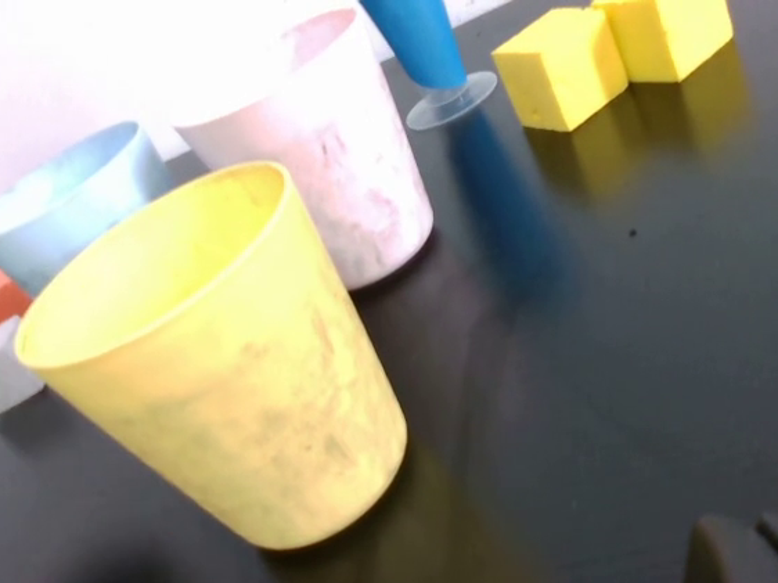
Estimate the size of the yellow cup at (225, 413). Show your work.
Physical size ~ 10.5 cm
Endpoints: (130, 218), (291, 547)
Apparent size = sqrt((291 - 130)**2 + (547 - 218)**2) = 366 px
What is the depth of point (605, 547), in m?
0.182
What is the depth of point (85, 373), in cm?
18.4
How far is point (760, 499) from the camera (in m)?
0.174
